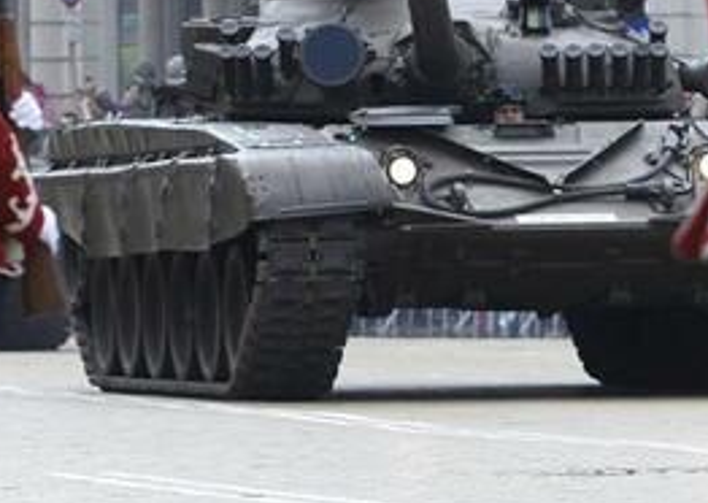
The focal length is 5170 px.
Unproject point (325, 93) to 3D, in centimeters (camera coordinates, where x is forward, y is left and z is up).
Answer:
(2618, 14, 80)

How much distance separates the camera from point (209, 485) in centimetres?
1779

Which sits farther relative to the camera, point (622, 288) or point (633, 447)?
point (622, 288)

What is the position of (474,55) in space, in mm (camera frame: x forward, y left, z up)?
(26497, -616, 1004)

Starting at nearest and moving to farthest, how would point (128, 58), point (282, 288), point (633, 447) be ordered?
point (633, 447)
point (282, 288)
point (128, 58)

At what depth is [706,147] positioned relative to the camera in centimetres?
2534

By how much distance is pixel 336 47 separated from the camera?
85.3 feet

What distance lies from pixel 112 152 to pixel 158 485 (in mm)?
9677

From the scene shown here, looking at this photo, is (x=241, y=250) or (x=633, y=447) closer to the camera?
(x=633, y=447)

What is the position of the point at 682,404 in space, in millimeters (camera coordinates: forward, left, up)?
(24696, -1568, -730)

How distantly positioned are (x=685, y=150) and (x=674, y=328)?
1.84 m

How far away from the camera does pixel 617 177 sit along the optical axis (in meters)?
25.5

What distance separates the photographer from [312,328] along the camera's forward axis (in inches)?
953

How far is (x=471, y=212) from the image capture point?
82.4 ft

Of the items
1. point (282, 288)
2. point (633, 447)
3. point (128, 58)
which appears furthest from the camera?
point (128, 58)

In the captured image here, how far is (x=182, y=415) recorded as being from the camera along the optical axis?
23.4m

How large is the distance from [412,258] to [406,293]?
40 cm

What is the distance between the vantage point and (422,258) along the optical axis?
2504cm

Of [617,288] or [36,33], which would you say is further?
[36,33]

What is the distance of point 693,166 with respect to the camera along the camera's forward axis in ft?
83.2

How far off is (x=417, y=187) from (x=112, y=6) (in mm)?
31471

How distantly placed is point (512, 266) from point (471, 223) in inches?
12.6

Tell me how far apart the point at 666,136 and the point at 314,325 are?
98.4 inches
